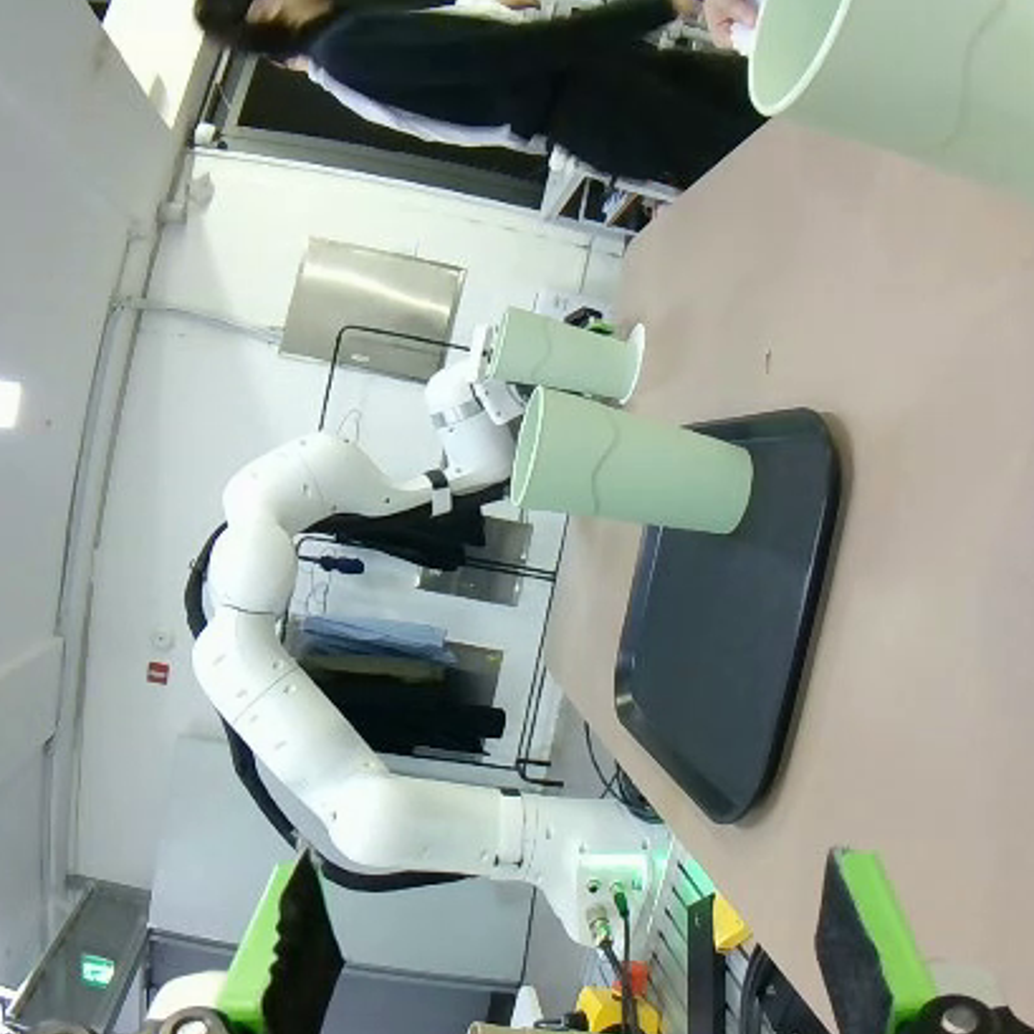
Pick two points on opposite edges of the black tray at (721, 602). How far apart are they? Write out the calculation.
Real size ~ 26.4 cm
Edges: (682, 784), (769, 412)
Apparent size = sqrt((769 - 682)**2 + (784 - 412)**2) = 382 px
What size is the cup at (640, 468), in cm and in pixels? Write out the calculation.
Real size ~ 16.3 cm
Edges: (519, 444), (750, 490)
Apparent size = sqrt((750 - 519)**2 + (490 - 444)**2) = 236 px
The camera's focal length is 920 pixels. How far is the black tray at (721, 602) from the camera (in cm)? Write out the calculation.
Depth = focal length * real size / apparent size = 920 * 26.4 / 382 = 63.6 cm
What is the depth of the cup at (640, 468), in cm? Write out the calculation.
Depth = focal length * real size / apparent size = 920 * 16.3 / 236 = 63.5 cm
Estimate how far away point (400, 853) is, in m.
0.979
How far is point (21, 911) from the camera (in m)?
3.675
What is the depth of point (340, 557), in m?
4.222
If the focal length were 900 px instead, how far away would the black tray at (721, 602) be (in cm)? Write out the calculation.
Depth = focal length * real size / apparent size = 900 * 26.4 / 382 = 62.2 cm
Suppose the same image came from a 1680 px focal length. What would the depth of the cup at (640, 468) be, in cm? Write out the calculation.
Depth = focal length * real size / apparent size = 1680 * 16.3 / 236 = 116.0 cm
